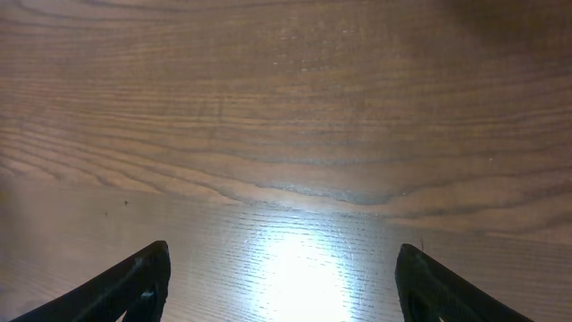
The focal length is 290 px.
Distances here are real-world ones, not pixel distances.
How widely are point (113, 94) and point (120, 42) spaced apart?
0.061 metres

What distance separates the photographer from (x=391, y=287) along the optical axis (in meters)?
0.259

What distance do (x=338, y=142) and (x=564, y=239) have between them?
0.183 metres

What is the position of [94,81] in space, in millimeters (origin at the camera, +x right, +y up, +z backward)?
(-234, 96, -356)

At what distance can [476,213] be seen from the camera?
0.760ft

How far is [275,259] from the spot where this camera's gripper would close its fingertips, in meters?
0.211

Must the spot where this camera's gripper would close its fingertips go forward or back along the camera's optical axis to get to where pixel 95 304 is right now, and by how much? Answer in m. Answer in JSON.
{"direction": "back", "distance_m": 0.036}

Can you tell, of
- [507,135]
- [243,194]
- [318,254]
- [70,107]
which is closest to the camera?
[507,135]

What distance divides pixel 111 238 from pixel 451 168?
0.394 meters

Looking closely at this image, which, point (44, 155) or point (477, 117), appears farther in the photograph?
point (44, 155)

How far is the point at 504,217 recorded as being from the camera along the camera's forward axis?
22.5 cm

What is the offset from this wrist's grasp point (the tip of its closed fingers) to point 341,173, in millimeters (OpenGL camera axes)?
(54, 23, -170)

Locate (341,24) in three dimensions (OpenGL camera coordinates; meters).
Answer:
(0.052, 0.119, -0.254)

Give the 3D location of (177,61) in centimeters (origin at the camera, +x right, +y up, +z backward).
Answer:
(-11.5, 10.7, -31.4)

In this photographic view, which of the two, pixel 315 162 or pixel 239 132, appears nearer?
pixel 315 162

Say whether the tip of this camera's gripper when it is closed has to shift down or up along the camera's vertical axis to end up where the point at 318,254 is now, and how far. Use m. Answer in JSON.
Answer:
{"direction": "down", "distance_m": 0.056}

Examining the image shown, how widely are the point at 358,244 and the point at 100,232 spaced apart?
0.327 metres

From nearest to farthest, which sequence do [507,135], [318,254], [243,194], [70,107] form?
[507,135], [318,254], [243,194], [70,107]

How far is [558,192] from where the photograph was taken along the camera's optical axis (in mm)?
213

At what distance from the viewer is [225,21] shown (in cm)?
29.0

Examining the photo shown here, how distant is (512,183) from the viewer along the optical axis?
222 mm

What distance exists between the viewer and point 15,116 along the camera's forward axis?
41.2cm

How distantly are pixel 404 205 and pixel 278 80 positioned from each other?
16.1cm

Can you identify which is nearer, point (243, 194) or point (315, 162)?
point (315, 162)

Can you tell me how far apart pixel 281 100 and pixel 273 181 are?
0.079 metres

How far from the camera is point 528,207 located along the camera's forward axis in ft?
0.721

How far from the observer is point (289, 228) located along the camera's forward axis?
0.287 meters
